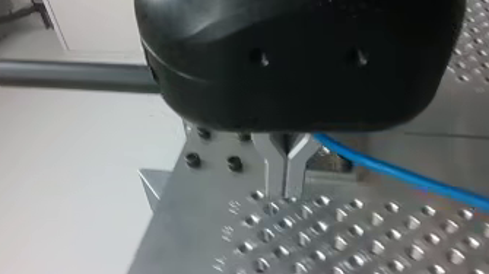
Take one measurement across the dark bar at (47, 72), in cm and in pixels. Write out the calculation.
Physical size ~ 2.6 cm
Opposite edges: (47, 87), (48, 62)
Size in the image = sqrt((48 - 47)**2 + (87 - 62)**2) = 25 px
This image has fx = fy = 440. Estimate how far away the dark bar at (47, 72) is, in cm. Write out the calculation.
Depth = focal length * physical size / size in the image = 440 * 2.6 / 25 = 45.8 cm
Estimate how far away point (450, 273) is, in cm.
22.7
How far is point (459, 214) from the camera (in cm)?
25.3
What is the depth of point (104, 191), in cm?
124.0
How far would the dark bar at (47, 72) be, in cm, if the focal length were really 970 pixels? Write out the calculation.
Depth = focal length * physical size / size in the image = 970 * 2.6 / 25 = 100.9 cm
